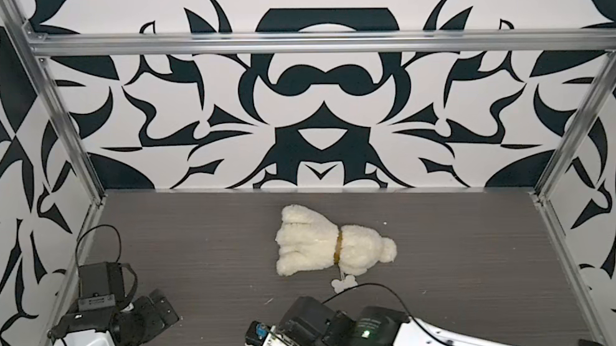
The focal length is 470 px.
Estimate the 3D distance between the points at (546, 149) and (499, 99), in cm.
22.2
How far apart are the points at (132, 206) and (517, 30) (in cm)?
96.9
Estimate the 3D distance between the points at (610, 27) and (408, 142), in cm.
45.8
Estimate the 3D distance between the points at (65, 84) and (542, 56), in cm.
102.2
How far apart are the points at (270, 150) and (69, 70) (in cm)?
47.3
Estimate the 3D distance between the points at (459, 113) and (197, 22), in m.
0.615
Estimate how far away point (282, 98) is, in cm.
106.5
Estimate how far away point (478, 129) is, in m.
1.140
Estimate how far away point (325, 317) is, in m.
0.605
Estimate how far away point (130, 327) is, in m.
0.715
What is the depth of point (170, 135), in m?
1.142
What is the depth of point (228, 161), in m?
1.202
